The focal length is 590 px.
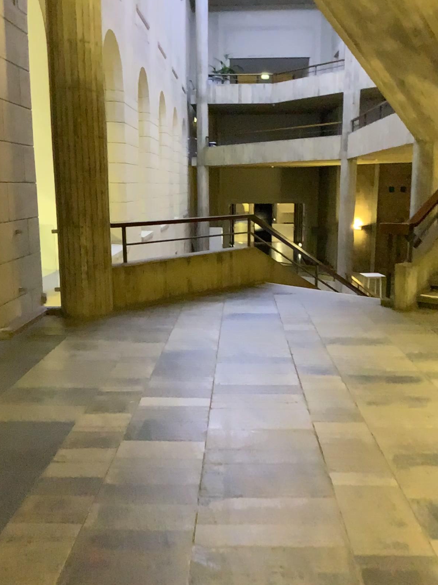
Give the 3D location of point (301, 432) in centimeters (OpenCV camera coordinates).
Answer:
(45, 77, 323)

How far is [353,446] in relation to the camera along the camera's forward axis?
10.0 ft

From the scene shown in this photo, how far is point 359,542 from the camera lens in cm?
224

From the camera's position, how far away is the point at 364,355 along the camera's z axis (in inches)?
181

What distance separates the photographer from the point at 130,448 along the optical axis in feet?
9.95

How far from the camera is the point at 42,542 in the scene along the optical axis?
226 cm

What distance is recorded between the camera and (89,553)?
86.6 inches

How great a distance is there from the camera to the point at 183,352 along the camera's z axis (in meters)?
4.76

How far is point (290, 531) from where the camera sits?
91.6 inches

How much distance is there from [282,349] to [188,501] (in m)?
2.36

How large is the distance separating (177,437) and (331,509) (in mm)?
992

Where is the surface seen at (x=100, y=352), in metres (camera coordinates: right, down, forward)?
(-0.96, 0.48, 4.76)

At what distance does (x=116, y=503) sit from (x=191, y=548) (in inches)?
17.6

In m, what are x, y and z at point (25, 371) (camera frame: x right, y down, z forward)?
(-1.40, 0.57, 4.27)

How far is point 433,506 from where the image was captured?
2491 mm
